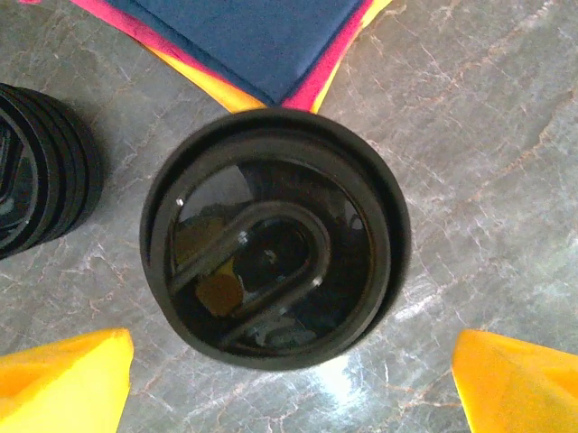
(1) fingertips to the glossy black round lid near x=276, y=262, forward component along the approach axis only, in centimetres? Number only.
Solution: 1.9
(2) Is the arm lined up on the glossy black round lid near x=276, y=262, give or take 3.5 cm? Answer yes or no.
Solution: yes
